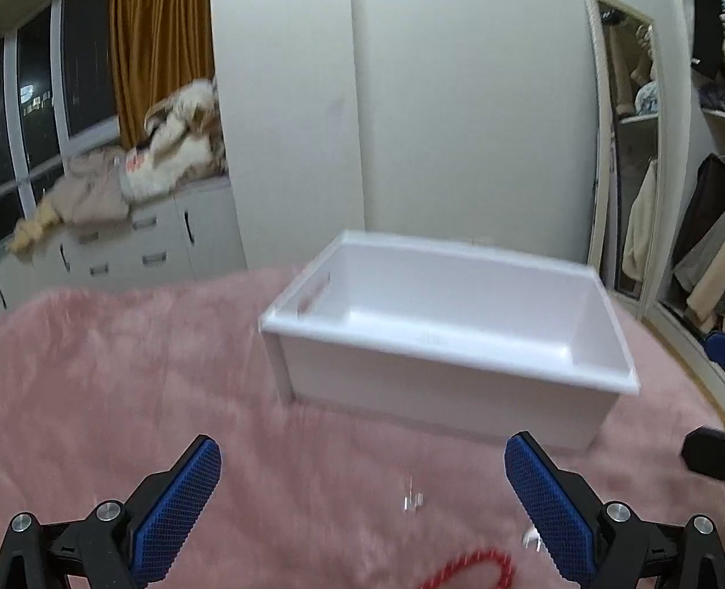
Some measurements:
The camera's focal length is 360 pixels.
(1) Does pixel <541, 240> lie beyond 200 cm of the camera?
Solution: no
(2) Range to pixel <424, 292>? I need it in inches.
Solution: 15.8 in
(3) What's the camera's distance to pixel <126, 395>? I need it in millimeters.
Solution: 332 mm
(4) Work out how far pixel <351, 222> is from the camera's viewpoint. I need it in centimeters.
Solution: 104.2 cm
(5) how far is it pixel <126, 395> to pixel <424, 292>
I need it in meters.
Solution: 0.367 m
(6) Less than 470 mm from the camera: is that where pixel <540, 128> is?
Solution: no
